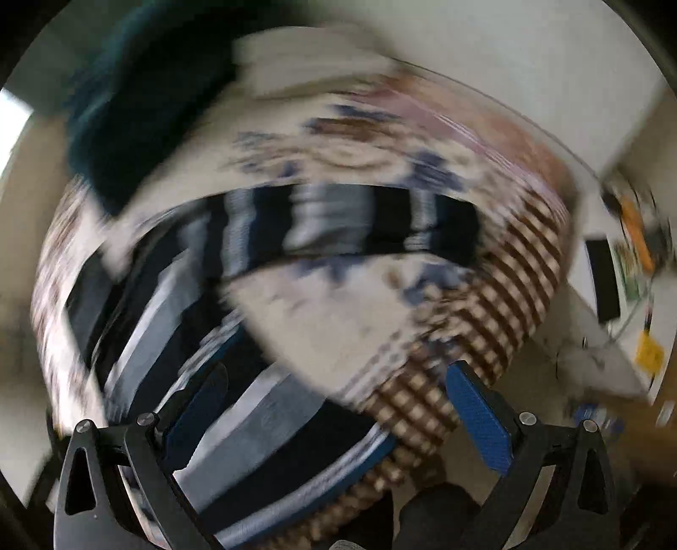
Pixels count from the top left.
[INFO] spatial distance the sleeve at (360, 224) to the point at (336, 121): 18.3 centimeters.
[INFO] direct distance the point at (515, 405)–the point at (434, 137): 69.1 centimeters.
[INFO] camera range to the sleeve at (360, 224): 24.1 centimeters.
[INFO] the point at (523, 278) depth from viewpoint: 20.5 centimeters.
